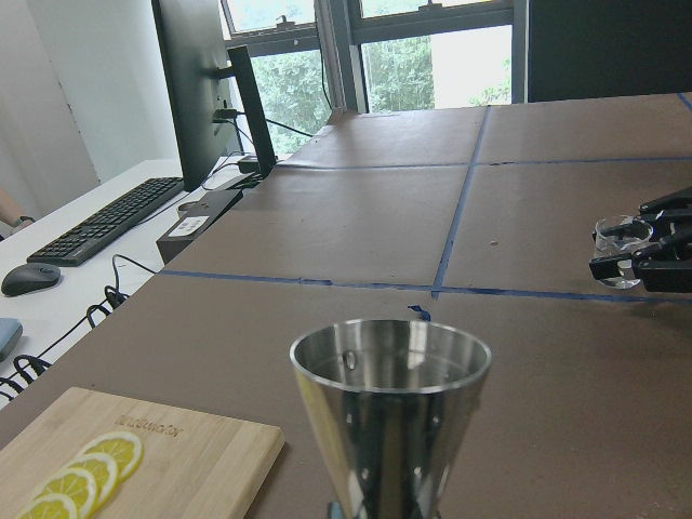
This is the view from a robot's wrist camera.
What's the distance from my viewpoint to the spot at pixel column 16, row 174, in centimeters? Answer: 222.6cm
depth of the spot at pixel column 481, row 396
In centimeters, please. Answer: 43.4cm
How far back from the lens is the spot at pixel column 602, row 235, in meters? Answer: 0.508m
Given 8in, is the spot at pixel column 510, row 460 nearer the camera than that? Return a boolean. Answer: false
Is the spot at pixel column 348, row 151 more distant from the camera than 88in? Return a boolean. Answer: false
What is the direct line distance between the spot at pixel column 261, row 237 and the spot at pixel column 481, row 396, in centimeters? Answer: 44.8cm
